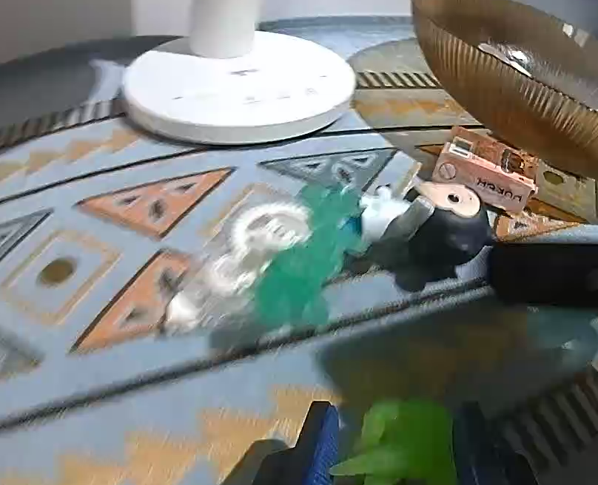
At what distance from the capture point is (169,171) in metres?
0.23

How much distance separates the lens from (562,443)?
139 mm

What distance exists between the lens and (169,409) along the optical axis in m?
0.14

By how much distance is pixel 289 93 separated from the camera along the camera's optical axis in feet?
0.89

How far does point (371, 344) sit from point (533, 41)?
0.38 m

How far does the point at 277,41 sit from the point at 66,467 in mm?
313

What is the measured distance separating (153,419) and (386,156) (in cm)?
19.3

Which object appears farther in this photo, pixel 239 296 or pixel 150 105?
pixel 150 105

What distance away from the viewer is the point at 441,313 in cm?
18.2

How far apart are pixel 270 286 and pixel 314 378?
0.122ft

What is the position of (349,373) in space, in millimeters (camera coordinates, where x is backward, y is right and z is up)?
(-159, 18, -47)

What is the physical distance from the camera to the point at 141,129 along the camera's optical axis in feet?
0.85

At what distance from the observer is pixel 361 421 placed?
0.14 meters

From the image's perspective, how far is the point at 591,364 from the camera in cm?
16.7

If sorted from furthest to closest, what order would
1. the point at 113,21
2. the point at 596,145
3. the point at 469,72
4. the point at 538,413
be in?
1. the point at 113,21
2. the point at 469,72
3. the point at 596,145
4. the point at 538,413

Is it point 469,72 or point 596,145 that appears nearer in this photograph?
point 596,145

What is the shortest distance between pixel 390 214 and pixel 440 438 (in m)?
0.09

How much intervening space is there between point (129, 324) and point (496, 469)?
138mm

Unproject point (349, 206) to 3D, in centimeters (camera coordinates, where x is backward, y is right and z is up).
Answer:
(-16.1, 1.8, 1.3)

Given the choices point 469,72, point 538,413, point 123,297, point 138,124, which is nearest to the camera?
point 538,413

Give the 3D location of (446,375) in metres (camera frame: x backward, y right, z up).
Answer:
(-0.160, 0.055, -0.050)

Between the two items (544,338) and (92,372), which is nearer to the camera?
(92,372)

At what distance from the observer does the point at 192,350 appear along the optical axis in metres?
0.16
